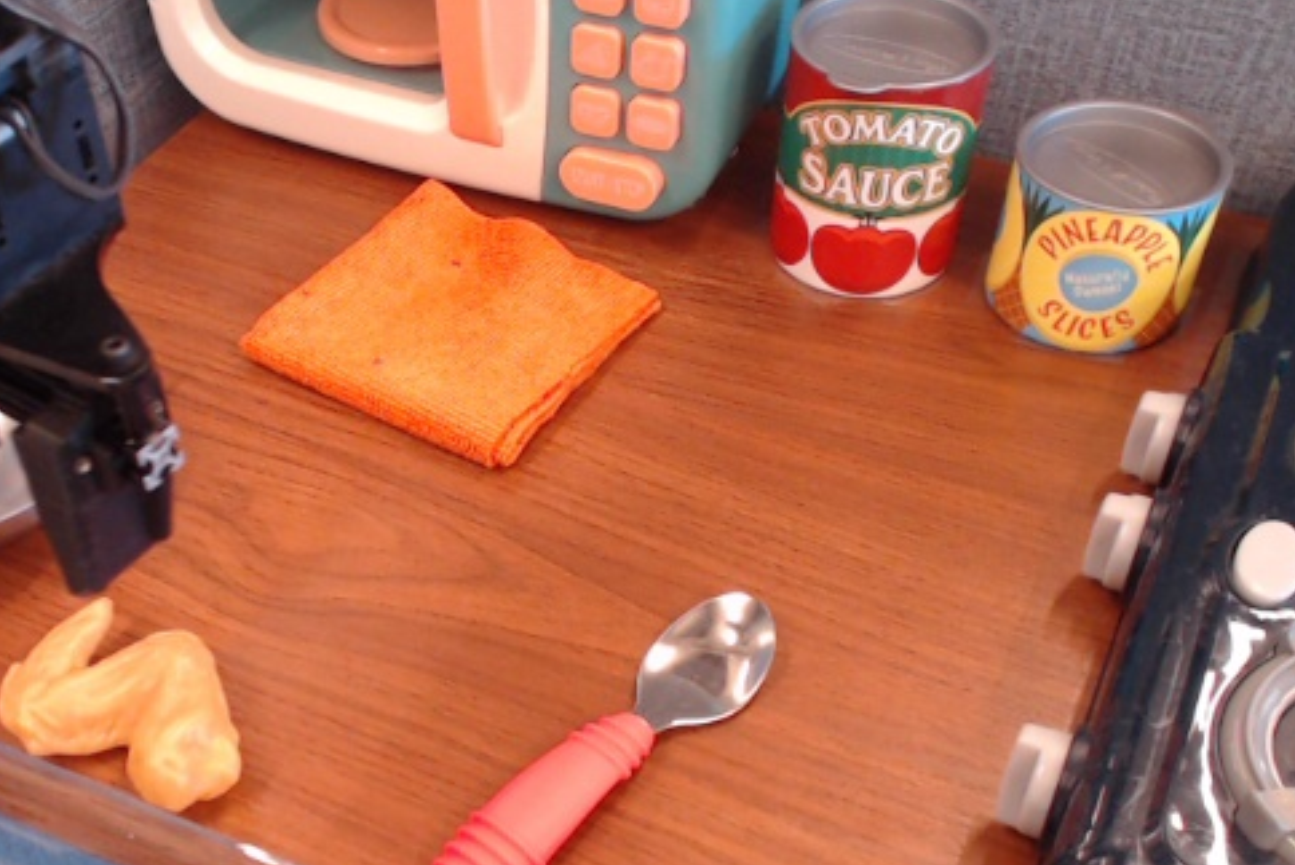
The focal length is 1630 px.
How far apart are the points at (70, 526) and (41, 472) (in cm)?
1.4
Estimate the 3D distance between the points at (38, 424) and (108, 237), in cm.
4.5
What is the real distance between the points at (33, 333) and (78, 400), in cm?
1.5
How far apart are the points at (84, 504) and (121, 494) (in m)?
0.02
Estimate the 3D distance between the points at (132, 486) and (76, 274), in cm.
4.7
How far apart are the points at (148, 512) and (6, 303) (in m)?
0.06
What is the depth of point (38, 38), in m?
0.30
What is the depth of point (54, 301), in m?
0.31
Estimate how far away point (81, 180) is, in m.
0.32
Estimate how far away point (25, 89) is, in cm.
29.9
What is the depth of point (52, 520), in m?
0.33
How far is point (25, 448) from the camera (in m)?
0.31
